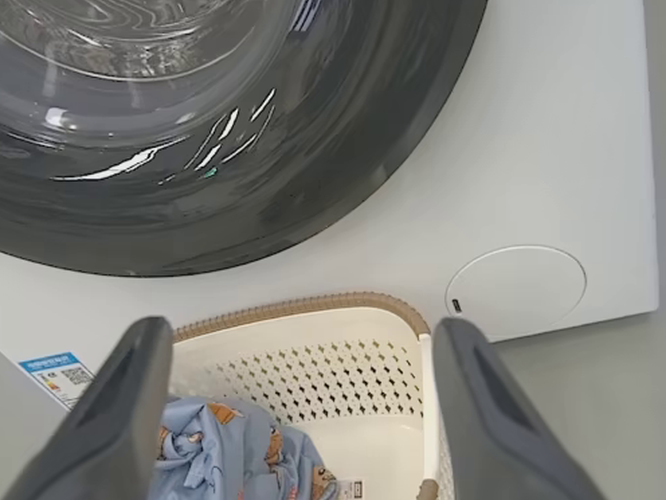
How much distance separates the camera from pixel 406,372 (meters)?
0.538 m.
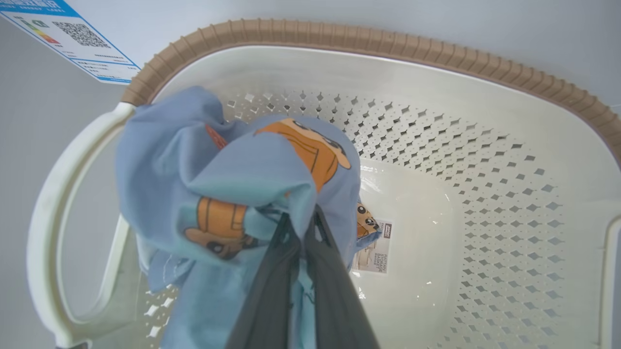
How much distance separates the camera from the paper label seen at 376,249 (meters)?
0.241 m.
